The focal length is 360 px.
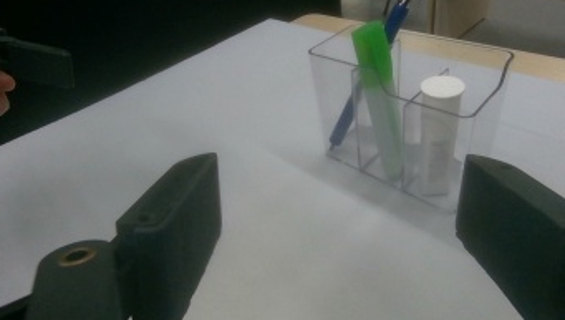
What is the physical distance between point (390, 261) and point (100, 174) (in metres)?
0.29

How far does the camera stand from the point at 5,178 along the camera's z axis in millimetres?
399

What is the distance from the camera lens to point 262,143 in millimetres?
362

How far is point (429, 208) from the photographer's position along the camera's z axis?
10.36 inches

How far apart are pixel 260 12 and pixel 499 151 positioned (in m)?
1.01

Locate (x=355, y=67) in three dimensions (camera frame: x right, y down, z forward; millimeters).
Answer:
(49, -63, 239)

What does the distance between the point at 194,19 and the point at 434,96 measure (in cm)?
89.8

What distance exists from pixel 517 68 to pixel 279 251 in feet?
1.22

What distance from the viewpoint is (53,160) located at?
0.41 metres

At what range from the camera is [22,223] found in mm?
338

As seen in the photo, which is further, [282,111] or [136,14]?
[136,14]

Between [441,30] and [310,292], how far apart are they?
1800 millimetres

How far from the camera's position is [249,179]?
32.4 cm

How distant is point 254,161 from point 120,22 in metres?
0.69

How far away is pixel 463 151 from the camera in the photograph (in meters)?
0.21

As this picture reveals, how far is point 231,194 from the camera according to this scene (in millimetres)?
315

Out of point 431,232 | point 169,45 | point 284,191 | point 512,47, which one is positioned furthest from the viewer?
point 512,47

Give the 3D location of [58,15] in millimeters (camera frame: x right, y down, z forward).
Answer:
(-455, -295, 754)

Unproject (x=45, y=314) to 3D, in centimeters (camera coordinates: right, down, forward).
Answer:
(-2.7, 1.7, 4.2)

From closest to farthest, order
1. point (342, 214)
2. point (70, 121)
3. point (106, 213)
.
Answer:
point (342, 214) → point (106, 213) → point (70, 121)

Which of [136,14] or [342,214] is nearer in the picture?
[342,214]

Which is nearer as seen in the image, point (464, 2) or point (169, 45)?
point (169, 45)

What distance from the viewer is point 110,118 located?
1.502 feet
